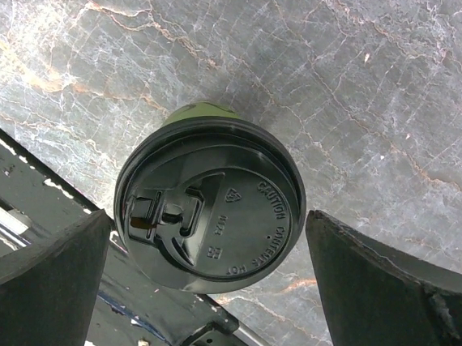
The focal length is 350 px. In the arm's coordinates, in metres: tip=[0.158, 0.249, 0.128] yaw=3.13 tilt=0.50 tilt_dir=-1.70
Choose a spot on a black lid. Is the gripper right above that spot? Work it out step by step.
Black lid: at (211, 195)
Where the gripper would land: (206, 210)
Offset right in the picture: about 0.002 m
Offset up in the picture: about 0.008 m
Picture right, in the arm's axes = (cos(yaw), sin(yaw)) = (cos(3.13), sin(3.13)) = (-1.000, 0.012)
Picture up, in the arm's axes = (-sin(yaw), cos(yaw)) = (-0.012, -1.000)
Move = offset right * picture right + offset up * picture up = 0.002 * (-1.000, 0.012) + 0.008 * (-0.012, -1.000) = (-0.002, -0.008) m
New position = tip + move = (0.158, 0.249) + (-0.002, -0.008) = (0.156, 0.241) m
Length of the move = sqrt((-0.002)^2 + (-0.008)^2) = 0.008 m
Lined up (within 0.02 m)? 0.008 < 0.02, so yes
